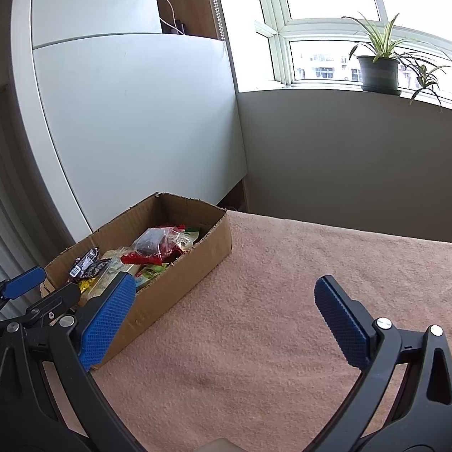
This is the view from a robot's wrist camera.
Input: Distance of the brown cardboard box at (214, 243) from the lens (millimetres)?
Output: 273 mm
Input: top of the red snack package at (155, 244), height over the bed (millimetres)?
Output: 82 mm
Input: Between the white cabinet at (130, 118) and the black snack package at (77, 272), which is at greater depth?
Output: the white cabinet
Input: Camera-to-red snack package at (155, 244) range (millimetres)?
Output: 223 mm
